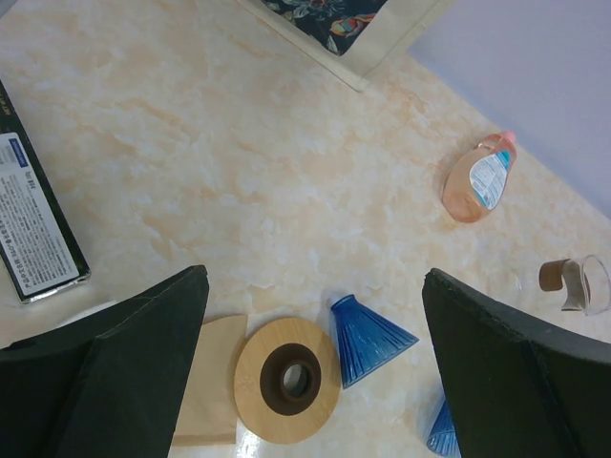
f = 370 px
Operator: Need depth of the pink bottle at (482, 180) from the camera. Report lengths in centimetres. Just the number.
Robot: 53.8
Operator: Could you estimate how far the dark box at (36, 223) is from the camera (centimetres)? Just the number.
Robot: 27.5
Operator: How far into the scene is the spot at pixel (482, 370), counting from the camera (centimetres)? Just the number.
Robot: 9.6
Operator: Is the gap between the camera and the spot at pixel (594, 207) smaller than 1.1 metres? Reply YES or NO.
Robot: YES
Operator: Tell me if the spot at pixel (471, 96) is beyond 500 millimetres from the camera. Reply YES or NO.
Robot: YES
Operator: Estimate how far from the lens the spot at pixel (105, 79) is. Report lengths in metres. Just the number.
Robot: 0.363
